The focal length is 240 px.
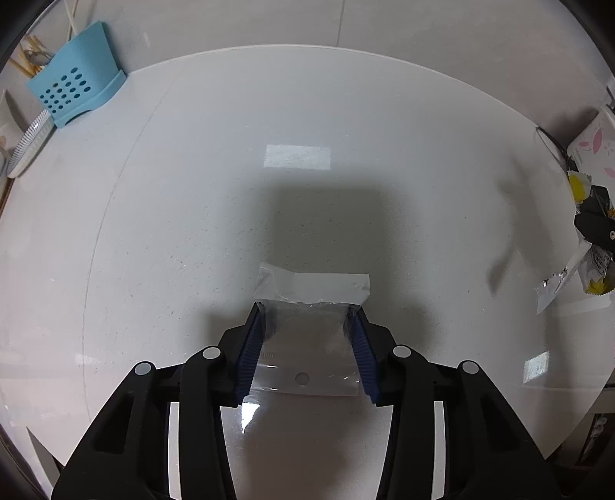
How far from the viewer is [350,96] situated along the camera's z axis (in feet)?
0.632

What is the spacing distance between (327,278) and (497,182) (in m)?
0.206

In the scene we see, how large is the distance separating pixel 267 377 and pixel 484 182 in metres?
0.238

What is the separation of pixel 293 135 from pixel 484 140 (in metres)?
0.217

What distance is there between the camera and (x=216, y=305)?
0.128 m

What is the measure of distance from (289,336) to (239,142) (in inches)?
5.65

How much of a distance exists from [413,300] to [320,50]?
305 mm

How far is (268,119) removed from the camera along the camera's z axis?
0.176m

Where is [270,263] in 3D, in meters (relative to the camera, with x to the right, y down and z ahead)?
(-0.022, 0.008, 0.137)

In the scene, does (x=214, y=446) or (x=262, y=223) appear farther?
(x=262, y=223)

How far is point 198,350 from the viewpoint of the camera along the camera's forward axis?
11.9cm

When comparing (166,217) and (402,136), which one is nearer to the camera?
(166,217)

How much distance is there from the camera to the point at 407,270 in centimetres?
14.1

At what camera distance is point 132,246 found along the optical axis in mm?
136

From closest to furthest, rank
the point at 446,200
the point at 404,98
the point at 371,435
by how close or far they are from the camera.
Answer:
the point at 371,435
the point at 446,200
the point at 404,98

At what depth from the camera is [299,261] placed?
0.138m

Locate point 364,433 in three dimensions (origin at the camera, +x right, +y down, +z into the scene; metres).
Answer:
(0.034, 0.109, 0.108)

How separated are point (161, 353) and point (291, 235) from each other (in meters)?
0.111

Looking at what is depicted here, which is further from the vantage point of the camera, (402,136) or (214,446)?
(402,136)

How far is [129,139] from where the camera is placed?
168mm

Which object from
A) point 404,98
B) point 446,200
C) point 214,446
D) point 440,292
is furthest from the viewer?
point 404,98

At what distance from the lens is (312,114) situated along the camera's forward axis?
0.590ft

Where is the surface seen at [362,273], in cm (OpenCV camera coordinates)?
(3.3, 1.4, 13.7)
